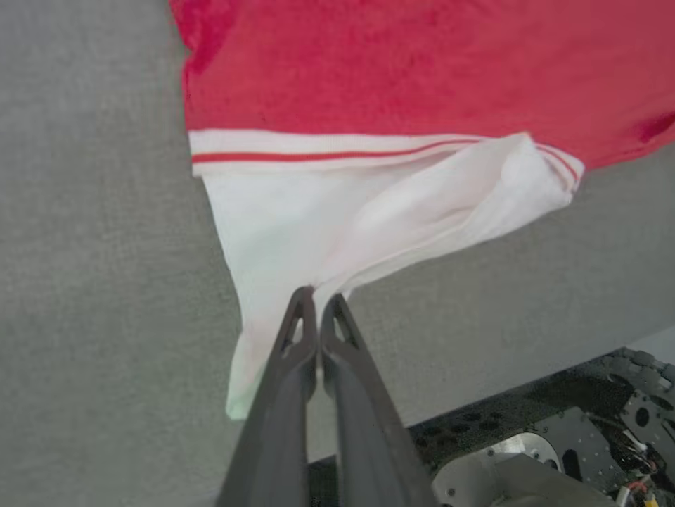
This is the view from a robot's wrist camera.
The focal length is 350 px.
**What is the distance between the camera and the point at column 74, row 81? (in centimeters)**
approximately 13.9 centimeters

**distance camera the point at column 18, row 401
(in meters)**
approximately 0.135 meters

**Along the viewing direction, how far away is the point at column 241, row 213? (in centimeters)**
approximately 15.9 centimeters

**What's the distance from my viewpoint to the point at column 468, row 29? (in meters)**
approximately 0.201 meters

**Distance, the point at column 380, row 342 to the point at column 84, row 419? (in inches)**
approximately 5.6 inches

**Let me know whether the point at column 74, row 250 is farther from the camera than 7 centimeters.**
yes

